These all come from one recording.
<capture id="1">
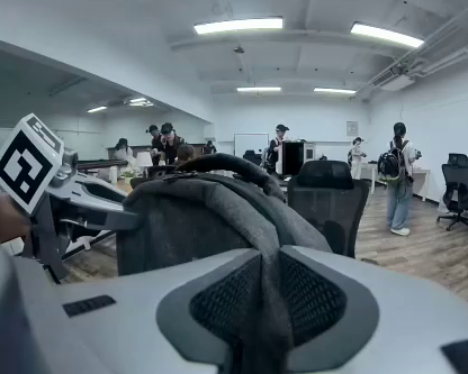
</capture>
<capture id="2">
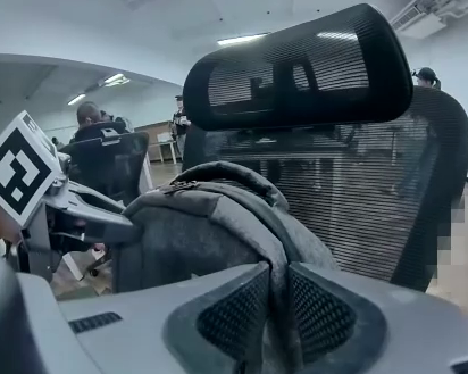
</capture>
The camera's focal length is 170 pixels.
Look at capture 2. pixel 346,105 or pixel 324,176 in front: Pixel 346,105
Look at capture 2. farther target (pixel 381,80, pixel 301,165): Pixel 301,165
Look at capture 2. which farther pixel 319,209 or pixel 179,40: Pixel 179,40
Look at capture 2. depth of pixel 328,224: 0.2 meters
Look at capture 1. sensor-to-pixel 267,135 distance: 5.7 meters
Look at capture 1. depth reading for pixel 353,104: 4.6 meters
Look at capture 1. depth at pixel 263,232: 0.1 meters
